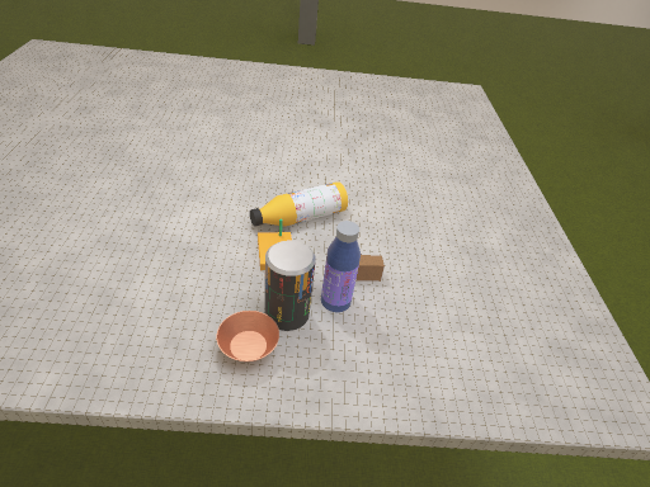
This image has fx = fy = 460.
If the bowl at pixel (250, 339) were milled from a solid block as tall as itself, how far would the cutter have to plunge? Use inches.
1.0 inches.

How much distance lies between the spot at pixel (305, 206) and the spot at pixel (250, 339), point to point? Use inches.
10.7 inches.

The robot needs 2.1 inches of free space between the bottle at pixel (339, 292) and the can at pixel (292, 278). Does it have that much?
No.

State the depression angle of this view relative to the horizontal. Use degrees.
42 deg.

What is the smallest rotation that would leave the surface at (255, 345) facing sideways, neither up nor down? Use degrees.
90 deg.

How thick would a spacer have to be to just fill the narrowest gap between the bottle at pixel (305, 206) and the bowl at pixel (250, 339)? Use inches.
7.6 inches.

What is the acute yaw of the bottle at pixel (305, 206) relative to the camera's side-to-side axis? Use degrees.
29 deg.

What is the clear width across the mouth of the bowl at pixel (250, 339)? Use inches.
3.2 inches.

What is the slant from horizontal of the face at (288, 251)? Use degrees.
0 deg.

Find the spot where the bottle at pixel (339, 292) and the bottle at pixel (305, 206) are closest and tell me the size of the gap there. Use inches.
5.9 inches.

